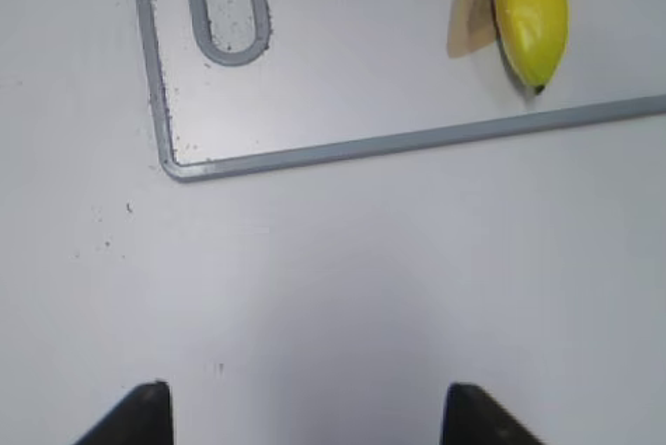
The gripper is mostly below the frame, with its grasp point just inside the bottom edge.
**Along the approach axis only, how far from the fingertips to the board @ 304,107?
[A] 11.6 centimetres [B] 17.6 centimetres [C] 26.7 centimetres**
C

